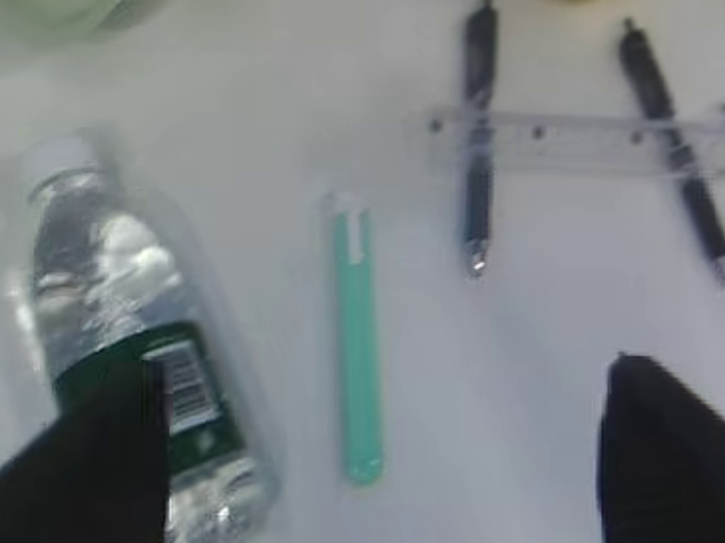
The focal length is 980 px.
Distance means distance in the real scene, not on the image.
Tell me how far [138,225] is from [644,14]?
28.4 centimetres

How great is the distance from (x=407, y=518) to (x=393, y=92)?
197 millimetres

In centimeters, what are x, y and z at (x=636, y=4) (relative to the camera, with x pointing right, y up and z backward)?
(14.4, 14.0, -50.6)

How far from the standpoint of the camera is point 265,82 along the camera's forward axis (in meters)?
0.466

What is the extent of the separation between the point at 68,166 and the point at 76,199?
1.4 cm

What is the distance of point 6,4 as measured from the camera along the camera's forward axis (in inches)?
17.99

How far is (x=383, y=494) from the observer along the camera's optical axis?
0.418 m

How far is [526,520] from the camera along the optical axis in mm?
422

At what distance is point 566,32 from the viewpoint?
49.5 centimetres

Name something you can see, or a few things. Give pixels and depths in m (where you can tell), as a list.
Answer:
- green knife (357,339): 0.429 m
- ruler (584,142): 0.471 m
- bottle (136,351)

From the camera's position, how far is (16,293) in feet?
1.380

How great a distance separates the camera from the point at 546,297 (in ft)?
1.482

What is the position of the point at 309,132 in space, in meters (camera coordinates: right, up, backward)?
(-0.025, 0.066, -0.461)

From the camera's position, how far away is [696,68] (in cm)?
49.8

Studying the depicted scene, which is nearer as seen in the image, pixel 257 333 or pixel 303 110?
pixel 257 333

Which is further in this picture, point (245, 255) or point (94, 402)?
point (245, 255)

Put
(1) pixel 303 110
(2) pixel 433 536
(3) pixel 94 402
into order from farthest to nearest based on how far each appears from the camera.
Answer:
(1) pixel 303 110
(2) pixel 433 536
(3) pixel 94 402

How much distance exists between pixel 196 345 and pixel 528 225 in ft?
0.560
